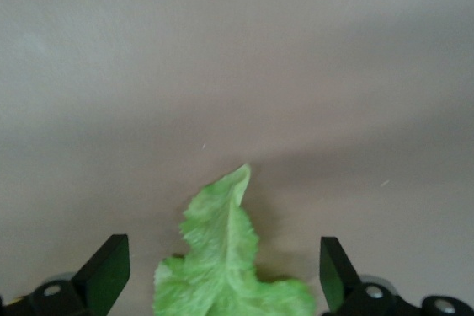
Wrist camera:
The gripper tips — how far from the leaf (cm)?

10.1 centimeters

